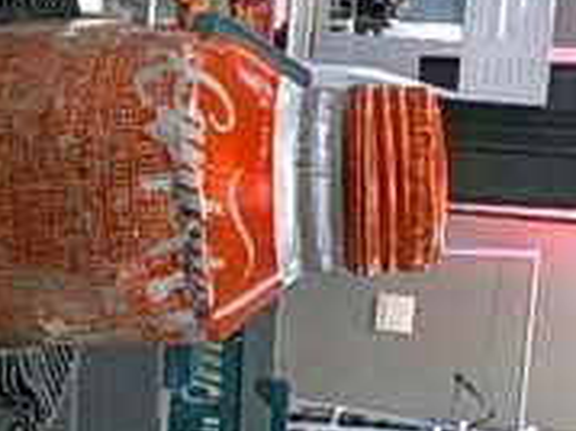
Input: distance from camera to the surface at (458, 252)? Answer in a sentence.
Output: The surface at (458, 252) has a depth from the camera of 226.9 centimetres.
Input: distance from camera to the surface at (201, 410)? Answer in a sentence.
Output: The surface at (201, 410) has a depth from the camera of 61.2 centimetres.
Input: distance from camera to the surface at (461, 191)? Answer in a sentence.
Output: The surface at (461, 191) has a depth from the camera of 161.4 centimetres.
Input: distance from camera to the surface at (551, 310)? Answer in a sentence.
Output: The surface at (551, 310) has a depth from the camera of 227.1 centimetres.
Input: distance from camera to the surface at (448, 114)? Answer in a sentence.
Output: The surface at (448, 114) has a depth from the camera of 151.6 centimetres.
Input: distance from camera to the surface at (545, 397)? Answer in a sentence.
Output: The surface at (545, 397) has a depth from the camera of 231.4 centimetres.
